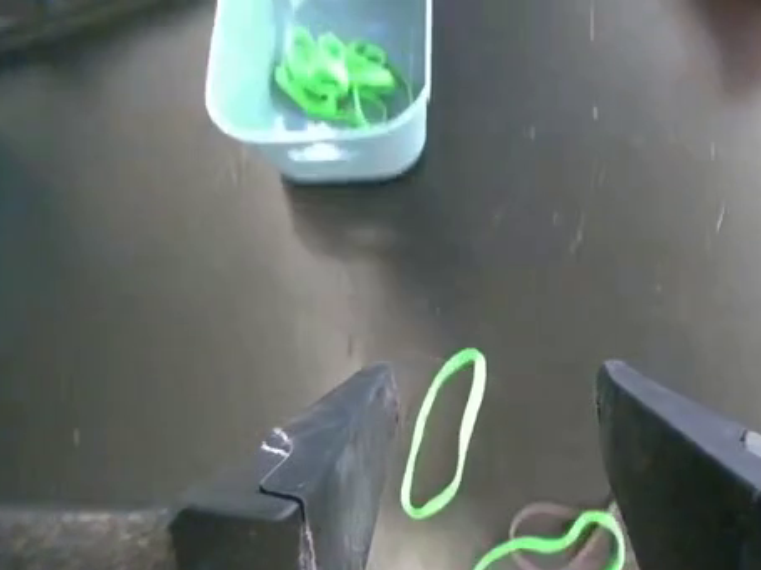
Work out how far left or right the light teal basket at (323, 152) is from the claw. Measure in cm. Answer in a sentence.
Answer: The TCP must translate sideways to align with the light teal basket at (323, 152), by 7.2 centimetres left.
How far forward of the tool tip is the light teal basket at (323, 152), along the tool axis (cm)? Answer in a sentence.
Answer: The light teal basket at (323, 152) lies ahead of the gripper tips, along the gripper axis, by 16.9 centimetres.
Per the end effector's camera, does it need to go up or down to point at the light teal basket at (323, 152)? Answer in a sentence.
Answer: In the wrist camera image, pointing straight at the light teal basket at (323, 152) requires the gripper to move up.
